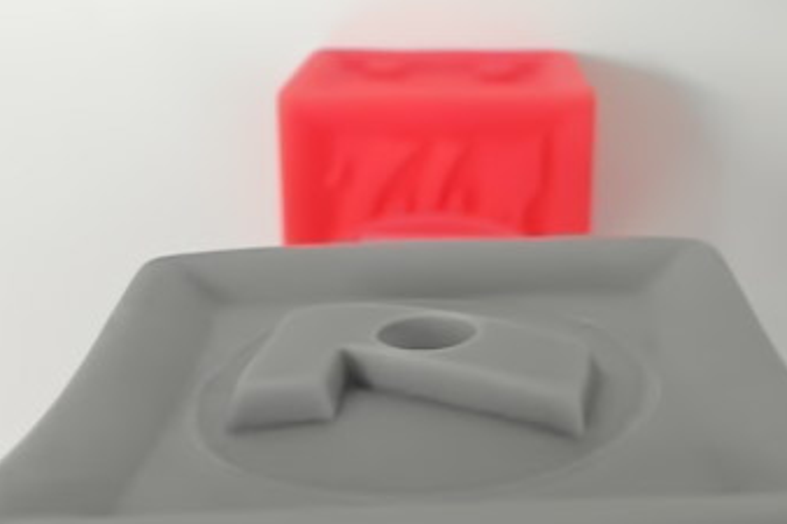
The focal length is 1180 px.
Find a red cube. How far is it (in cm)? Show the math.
Location: (434, 143)
Opposite edges: (283, 147), (593, 136)
Apparent size = √((593 − 283)² + (147 − 136)²) = 310 px
Real size ≈ 5.4 cm
Depth = focal length × real size ÷ apparent size = 1180 × 5.4 ÷ 310 = 20.6 cm
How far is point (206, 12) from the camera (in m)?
0.249
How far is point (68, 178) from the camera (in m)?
0.259
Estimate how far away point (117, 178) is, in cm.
25.9
